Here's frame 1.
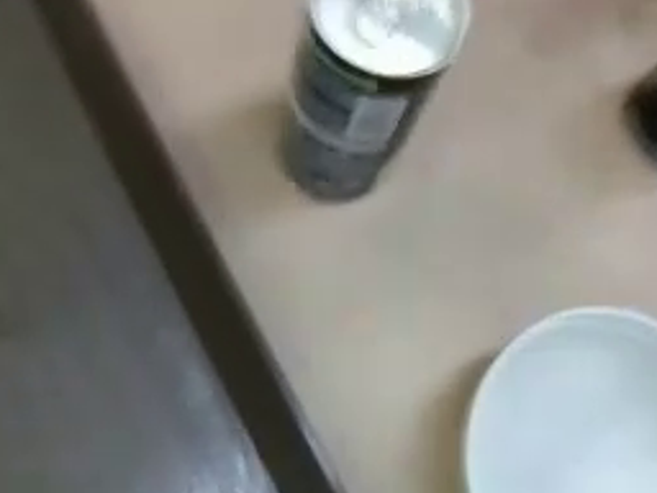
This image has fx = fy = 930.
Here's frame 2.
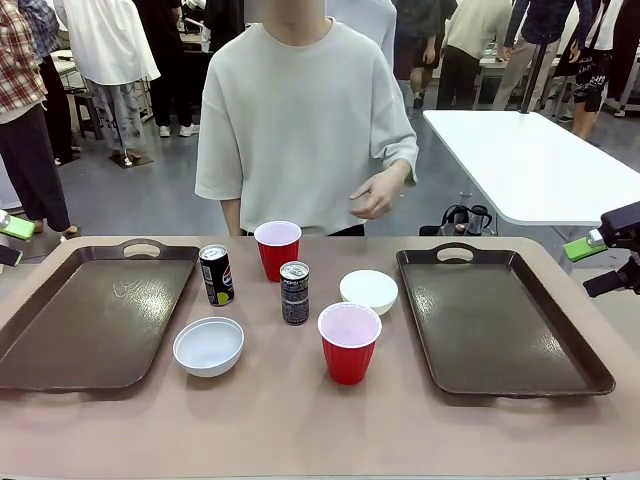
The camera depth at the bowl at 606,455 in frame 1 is 37.5 cm.
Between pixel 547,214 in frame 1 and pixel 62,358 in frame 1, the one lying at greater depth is pixel 547,214 in frame 1.
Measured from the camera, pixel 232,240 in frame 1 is 37.3 cm away.
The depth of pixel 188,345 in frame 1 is 35.3 cm.
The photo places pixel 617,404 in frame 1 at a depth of 37.8 cm.
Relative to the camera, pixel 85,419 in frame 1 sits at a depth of 33.1 cm.
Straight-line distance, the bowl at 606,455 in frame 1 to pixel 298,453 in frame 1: 13.6 cm.
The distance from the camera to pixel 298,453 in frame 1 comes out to 33.5 cm.
